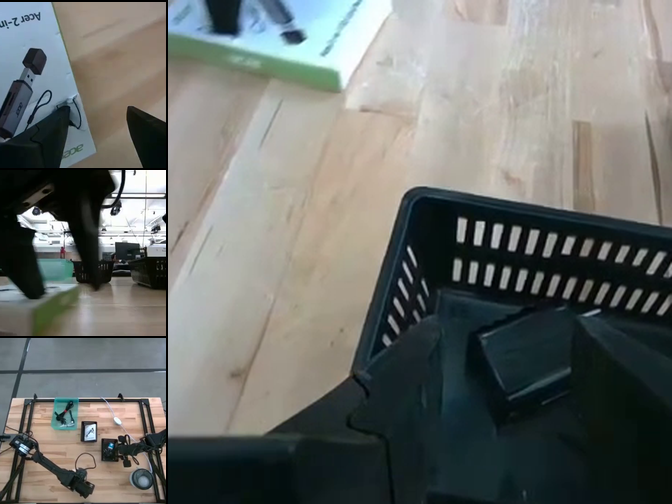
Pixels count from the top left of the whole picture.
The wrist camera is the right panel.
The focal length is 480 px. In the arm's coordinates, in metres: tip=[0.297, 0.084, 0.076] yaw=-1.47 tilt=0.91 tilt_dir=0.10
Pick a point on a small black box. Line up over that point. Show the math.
Small black box: at (527, 361)
Where the gripper would land: (499, 428)
Gap right in the picture ≈ 0.009 m
Gap up in the picture ≈ 0.017 m
Picture right, in the arm's axes = (cos(yaw), sin(yaw)) = (cos(-1.47), sin(-1.47)) = (0.101, -0.995)
Picture up, in the arm's axes = (-sin(yaw), cos(yaw)) = (0.995, 0.101)
Move = gap right × picture right + gap up × picture up = 0.009 × (0.101, -0.995) + 0.017 × (0.995, 0.101) = (0.018, -0.007) m
Target = tip + move = (0.297, 0.084) + (0.018, -0.007) = (0.315, 0.077) m
Length of the move = √(0.018² + (-0.007)²) = 0.019 m
Lined up before moving (within 0.02 m)? 0.019 < 0.02, so yes
